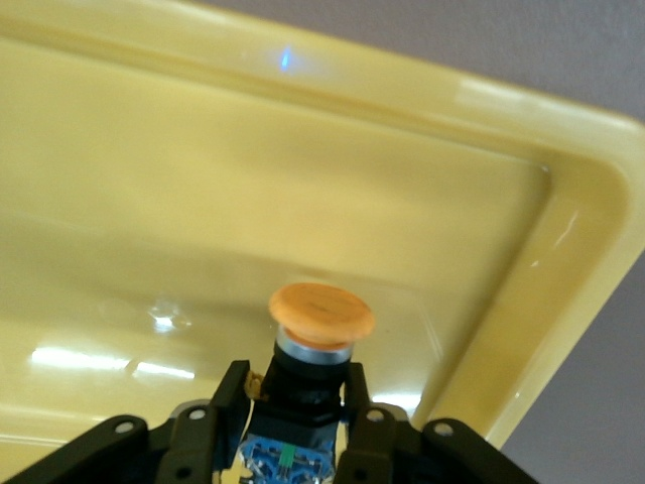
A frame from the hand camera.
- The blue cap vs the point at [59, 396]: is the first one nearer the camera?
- The camera can't see the blue cap from here.
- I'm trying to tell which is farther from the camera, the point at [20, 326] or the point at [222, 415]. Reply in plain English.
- Depth comparison of the point at [20, 326] and the point at [222, 415]: the farther is the point at [20, 326].
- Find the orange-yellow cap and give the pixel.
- [321, 313]
